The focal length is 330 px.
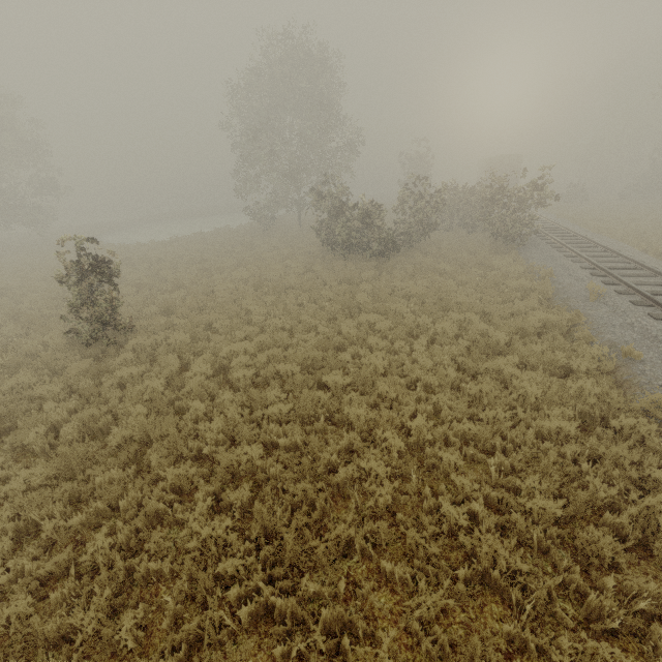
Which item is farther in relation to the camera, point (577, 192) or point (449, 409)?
point (577, 192)

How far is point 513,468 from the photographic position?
5.71 meters

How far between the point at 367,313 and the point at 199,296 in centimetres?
798

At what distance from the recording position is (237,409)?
754 centimetres

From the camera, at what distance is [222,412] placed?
7.54 m

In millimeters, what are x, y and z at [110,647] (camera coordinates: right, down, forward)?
(-2521, 3608, 3779)

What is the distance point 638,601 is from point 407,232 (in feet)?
57.5

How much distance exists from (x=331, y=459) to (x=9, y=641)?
4346 millimetres

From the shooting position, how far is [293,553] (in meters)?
4.48

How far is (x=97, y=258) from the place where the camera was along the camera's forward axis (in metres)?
10.6

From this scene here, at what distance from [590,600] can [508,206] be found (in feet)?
60.5

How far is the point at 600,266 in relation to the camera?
42.5 feet

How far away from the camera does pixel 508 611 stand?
394cm

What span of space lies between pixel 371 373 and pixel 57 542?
21.1ft

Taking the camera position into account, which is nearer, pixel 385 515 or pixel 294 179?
pixel 385 515

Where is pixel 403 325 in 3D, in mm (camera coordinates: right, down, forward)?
(2394, -187, 10867)

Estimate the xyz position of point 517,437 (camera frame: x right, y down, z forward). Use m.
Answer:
(3.47, 1.97, 6.16)

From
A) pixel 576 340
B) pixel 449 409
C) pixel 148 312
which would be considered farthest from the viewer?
pixel 148 312

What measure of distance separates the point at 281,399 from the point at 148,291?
41.2 ft

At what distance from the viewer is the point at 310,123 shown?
26906 millimetres

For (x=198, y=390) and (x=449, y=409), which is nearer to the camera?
(x=449, y=409)

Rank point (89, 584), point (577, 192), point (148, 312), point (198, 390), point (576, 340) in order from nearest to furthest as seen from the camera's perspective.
1. point (89, 584)
2. point (198, 390)
3. point (576, 340)
4. point (148, 312)
5. point (577, 192)
